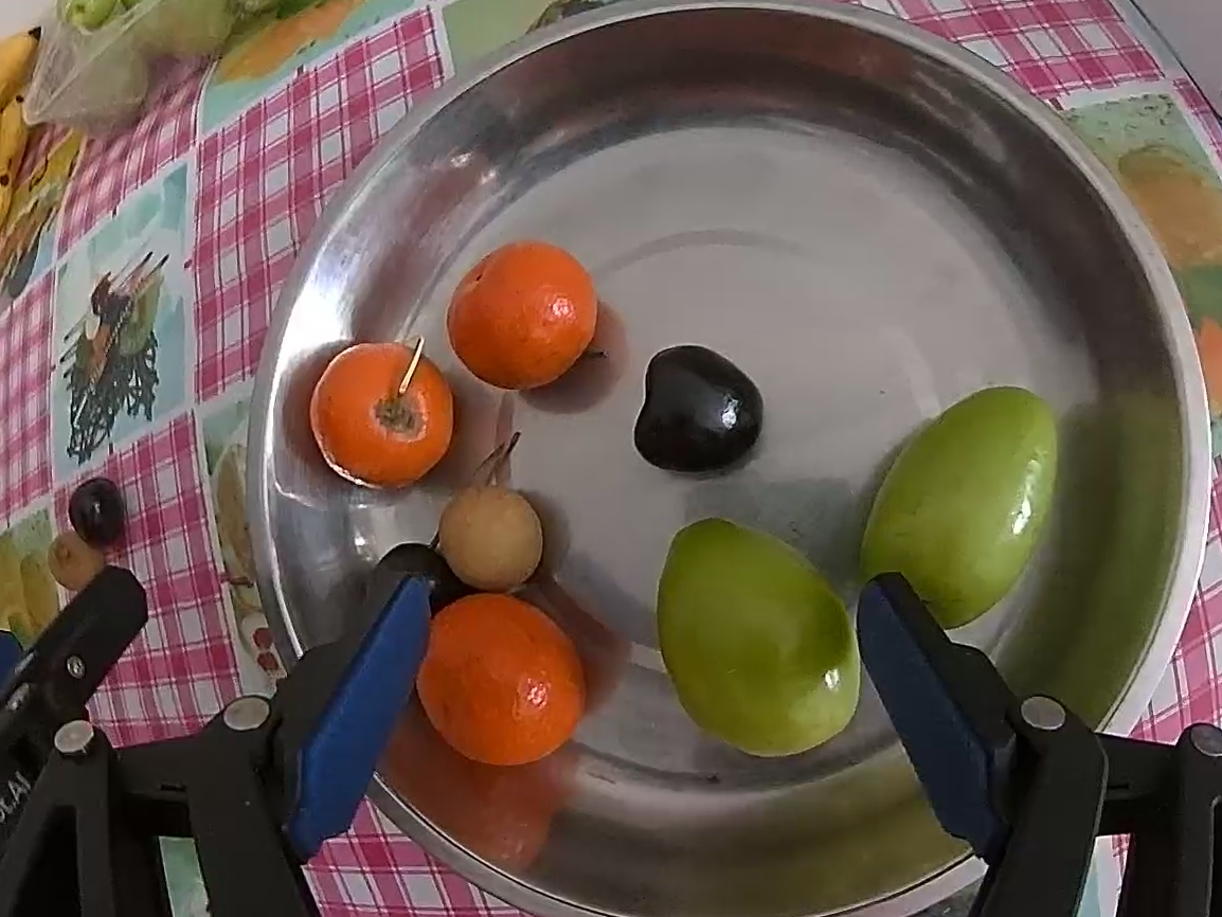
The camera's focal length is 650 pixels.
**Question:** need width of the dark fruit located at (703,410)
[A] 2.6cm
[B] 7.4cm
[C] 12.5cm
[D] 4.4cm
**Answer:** A

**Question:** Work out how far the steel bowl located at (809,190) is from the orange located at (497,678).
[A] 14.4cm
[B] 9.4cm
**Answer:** A

